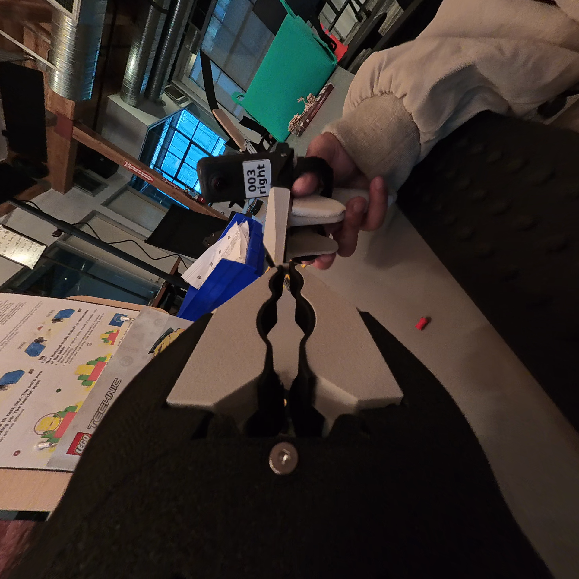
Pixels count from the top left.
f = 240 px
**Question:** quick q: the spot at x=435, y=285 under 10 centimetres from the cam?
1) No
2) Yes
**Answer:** 1

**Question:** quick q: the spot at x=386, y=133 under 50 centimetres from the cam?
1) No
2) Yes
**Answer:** 2

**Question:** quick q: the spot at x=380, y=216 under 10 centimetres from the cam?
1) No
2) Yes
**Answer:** 1

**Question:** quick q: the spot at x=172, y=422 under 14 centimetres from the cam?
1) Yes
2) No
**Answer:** 1

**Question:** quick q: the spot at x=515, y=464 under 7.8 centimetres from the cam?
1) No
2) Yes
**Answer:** 1

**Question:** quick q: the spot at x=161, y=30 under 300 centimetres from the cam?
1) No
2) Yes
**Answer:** 1

